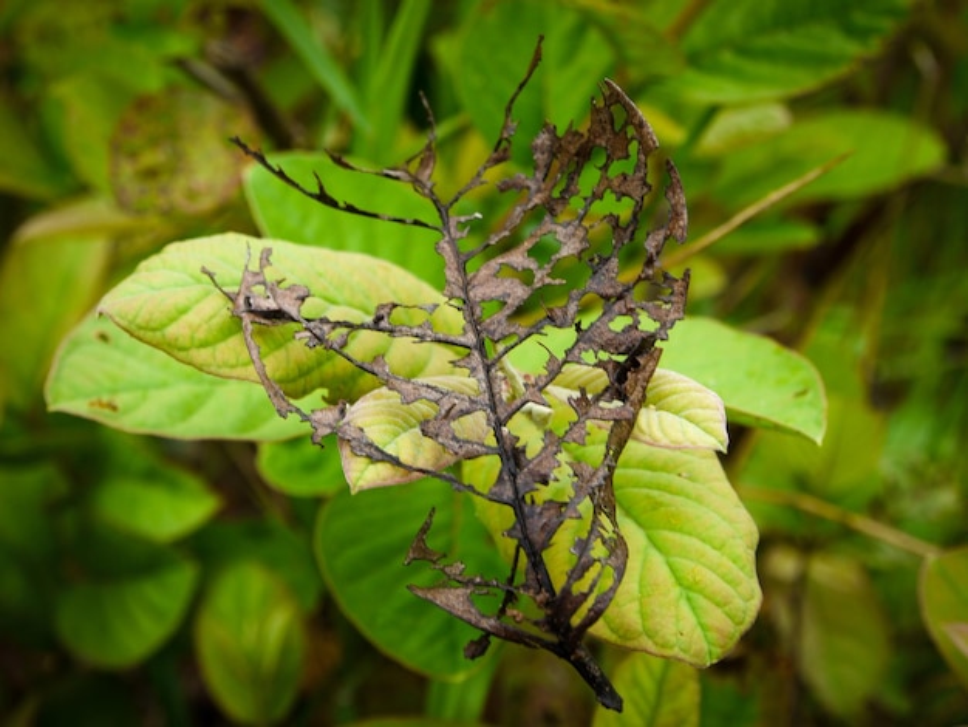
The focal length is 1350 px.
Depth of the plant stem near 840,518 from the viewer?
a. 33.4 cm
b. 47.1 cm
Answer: a
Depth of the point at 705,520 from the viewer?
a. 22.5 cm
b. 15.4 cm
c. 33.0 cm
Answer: a
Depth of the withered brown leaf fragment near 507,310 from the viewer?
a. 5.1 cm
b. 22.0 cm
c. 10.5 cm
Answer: b
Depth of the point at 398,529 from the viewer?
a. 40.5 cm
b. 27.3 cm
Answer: b
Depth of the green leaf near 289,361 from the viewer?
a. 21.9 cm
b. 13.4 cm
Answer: a
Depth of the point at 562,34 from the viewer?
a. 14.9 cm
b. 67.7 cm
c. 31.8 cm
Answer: c
